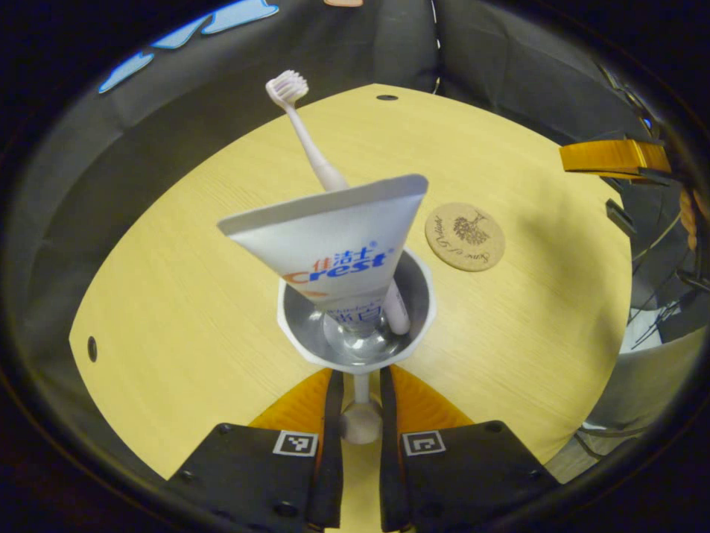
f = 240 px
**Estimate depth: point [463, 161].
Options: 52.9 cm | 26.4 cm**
26.4 cm

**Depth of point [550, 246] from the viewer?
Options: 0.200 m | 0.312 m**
0.200 m

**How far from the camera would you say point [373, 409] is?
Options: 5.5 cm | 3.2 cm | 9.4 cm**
9.4 cm

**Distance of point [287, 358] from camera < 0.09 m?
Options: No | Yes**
No

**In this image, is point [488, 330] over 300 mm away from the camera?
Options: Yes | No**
No

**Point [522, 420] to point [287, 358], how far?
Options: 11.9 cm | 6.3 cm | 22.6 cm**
22.6 cm

